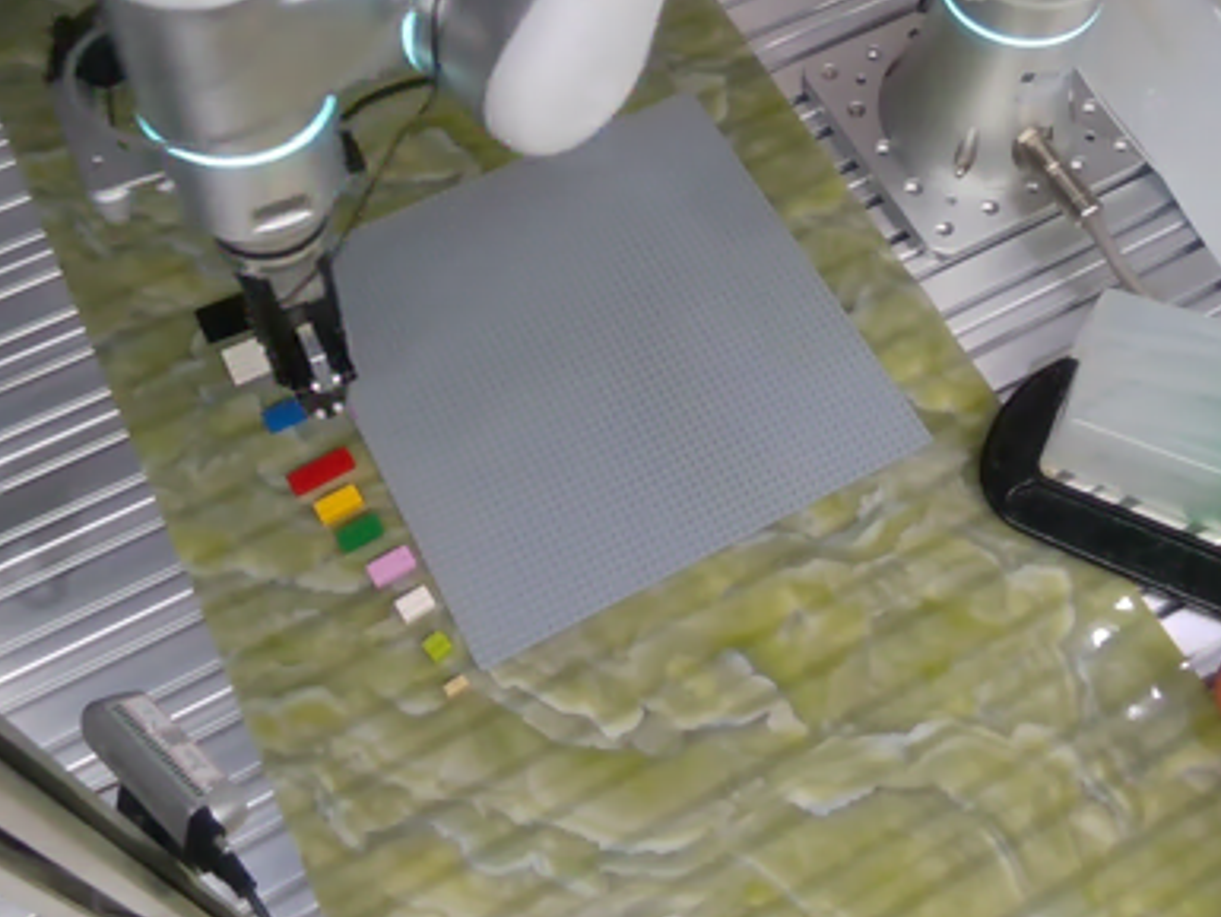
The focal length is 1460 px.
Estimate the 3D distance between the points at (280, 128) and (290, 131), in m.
0.008
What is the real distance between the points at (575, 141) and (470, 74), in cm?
6.6
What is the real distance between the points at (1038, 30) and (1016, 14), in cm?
2.4
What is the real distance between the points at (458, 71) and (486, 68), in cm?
2.1
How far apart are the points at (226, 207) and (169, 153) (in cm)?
4.1
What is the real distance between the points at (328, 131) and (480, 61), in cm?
13.5
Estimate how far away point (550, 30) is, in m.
0.669
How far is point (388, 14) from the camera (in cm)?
70.1
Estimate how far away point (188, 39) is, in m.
0.661
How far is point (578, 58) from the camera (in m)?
0.680
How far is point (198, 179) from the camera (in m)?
0.761
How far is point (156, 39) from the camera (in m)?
0.663
